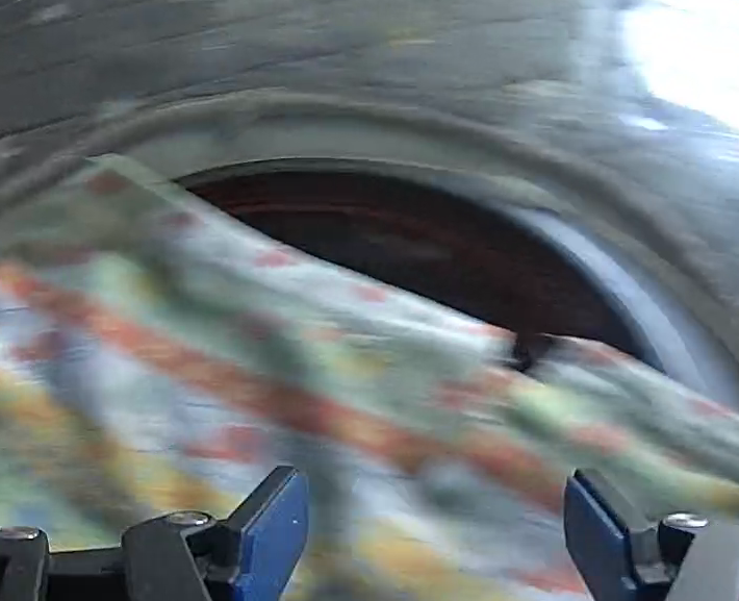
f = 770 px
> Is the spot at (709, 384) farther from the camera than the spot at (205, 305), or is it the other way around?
spot at (205, 305)
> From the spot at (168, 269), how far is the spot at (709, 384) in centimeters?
16.5
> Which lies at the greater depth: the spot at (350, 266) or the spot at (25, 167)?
spot at (25, 167)
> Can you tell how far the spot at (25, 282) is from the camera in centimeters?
24.0
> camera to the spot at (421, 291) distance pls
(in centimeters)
22.9
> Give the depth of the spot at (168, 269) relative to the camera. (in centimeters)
23.8
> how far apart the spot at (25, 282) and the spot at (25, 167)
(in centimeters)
6.9
